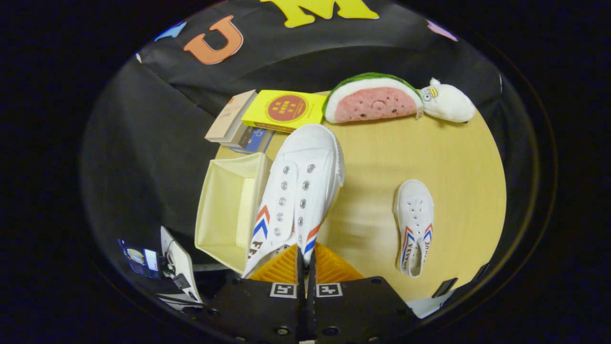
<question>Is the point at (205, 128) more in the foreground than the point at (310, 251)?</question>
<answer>no</answer>
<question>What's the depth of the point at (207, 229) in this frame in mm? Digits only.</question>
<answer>322</answer>
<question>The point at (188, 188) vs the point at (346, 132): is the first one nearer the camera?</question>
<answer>no</answer>
